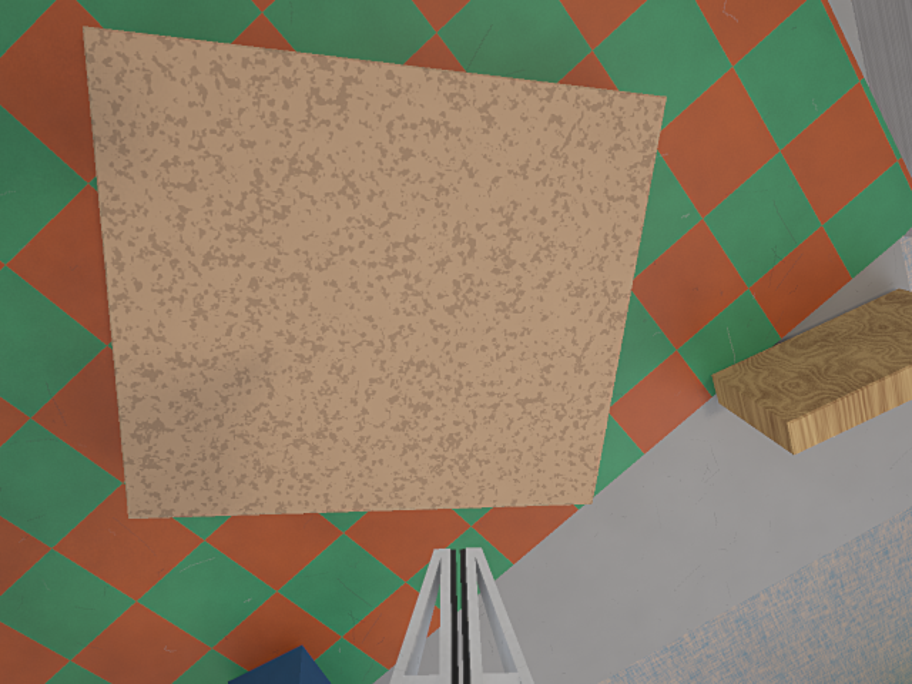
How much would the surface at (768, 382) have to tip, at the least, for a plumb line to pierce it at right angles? About 90 deg
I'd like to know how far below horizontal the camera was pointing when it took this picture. About 68 deg
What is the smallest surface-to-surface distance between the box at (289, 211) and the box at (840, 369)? About 7.4 cm
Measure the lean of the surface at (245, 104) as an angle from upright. About 90 deg
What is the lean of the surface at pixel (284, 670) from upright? About 0 deg
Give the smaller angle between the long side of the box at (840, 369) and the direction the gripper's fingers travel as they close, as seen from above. About 21 deg
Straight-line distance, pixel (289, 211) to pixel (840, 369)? About 25.9 cm
